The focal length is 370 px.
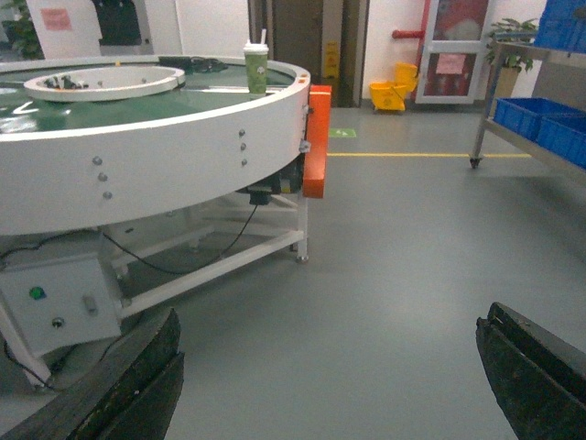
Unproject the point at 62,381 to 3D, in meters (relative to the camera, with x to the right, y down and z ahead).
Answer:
(-0.804, 0.514, 1.239)

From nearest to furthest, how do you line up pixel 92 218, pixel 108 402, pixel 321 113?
pixel 108 402 → pixel 92 218 → pixel 321 113

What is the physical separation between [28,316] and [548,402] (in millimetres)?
1302

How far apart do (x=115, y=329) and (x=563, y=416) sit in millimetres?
1313

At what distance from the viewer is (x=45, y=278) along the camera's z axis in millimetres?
1023

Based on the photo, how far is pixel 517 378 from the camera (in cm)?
8.8

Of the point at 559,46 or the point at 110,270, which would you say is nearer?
the point at 110,270

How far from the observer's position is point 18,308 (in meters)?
1.03

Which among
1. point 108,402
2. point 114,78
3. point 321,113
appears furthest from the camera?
point 114,78

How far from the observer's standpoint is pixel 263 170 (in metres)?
1.19

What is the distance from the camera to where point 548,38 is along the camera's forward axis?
226.5 centimetres

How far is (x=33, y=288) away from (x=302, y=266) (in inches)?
42.39

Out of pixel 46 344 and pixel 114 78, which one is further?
pixel 114 78

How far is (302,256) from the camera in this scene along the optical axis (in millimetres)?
1801

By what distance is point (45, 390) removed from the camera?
1215 millimetres

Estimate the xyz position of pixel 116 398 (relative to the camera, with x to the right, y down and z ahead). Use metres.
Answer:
(-0.036, 0.033, 0.072)

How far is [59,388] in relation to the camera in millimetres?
1215

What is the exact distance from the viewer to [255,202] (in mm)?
1544

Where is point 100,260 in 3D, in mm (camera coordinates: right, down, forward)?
(-583, 91, 1068)

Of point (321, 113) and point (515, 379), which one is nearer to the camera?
point (515, 379)

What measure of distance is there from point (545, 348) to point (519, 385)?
1.5cm

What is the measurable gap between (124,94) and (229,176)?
0.59 meters

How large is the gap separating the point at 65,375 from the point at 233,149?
0.98 meters
